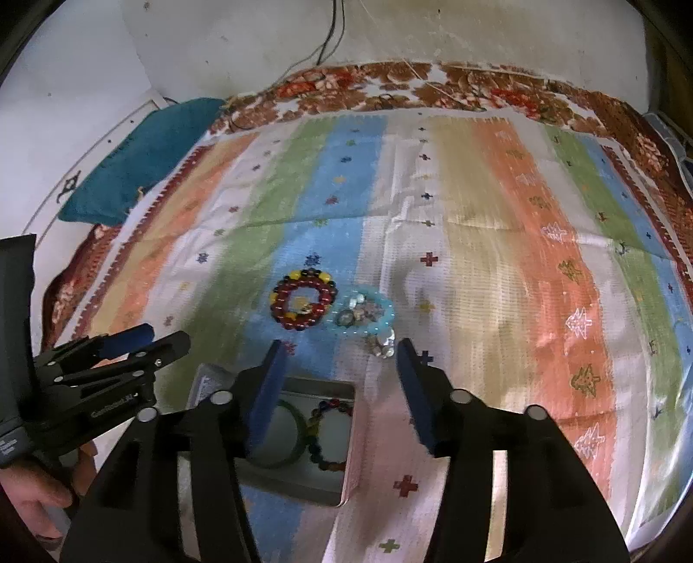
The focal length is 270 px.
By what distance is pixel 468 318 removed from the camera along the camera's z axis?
24.9 cm

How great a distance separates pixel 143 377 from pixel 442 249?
30.3cm

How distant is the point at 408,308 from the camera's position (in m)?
0.267

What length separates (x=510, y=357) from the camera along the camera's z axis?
0.216 meters

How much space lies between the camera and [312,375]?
0.252m

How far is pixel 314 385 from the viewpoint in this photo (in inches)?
7.64

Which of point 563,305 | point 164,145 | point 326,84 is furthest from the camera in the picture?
point 326,84

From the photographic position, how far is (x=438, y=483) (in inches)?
6.24

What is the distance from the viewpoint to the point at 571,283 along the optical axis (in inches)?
9.28

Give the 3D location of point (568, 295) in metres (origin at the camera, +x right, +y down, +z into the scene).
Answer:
(0.258, 0.015, 0.230)

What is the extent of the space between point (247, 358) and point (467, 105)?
2.399ft

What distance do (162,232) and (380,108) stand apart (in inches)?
23.53

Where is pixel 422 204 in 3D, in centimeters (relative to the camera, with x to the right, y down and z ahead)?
(10.4, -10.7, 34.5)

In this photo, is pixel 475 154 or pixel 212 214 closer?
pixel 475 154

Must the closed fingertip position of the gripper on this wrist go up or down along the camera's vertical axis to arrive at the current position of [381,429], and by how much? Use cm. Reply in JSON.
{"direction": "down", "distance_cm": 9.1}

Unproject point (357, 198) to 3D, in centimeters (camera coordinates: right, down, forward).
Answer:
(1.8, -12.4, 37.9)

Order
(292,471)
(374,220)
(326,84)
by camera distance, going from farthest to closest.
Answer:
(326,84), (374,220), (292,471)

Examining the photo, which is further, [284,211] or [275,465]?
[284,211]

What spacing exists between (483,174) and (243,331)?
41.9 cm

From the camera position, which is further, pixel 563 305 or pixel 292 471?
pixel 563 305

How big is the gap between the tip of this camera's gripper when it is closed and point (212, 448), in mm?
84

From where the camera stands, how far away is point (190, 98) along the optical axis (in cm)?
82.2

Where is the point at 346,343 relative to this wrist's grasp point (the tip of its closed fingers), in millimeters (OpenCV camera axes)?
(-1, 24, 133)

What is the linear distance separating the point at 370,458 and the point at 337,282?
0.192 metres

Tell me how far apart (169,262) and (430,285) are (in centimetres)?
41.4

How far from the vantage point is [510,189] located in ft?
1.111

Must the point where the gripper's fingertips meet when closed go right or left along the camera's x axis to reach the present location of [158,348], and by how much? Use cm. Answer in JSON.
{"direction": "left", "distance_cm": 12.1}
